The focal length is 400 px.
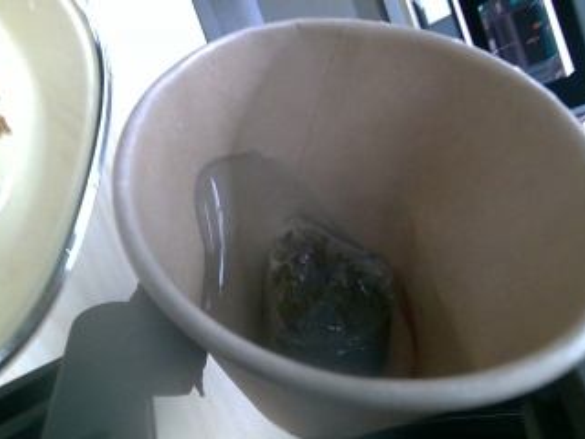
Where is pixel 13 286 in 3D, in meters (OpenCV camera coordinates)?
(-0.074, 0.018, 0.104)

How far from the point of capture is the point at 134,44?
319 mm

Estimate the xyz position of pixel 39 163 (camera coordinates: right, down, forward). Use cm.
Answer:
(-8.1, -1.8, 12.4)

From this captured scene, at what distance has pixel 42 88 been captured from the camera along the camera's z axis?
5.10 inches

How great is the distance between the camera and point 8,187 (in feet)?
0.390

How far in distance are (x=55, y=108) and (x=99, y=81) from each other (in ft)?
0.056

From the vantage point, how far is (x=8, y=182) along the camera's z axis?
119mm

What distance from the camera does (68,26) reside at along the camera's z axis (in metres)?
0.127

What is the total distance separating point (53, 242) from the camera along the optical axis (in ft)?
0.358

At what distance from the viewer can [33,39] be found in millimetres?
128

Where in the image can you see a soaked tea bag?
(326, 293)

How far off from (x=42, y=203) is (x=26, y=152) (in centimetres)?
2.1

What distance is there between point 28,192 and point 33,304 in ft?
0.124

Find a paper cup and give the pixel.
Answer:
(370, 227)

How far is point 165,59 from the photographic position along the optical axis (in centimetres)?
34.8
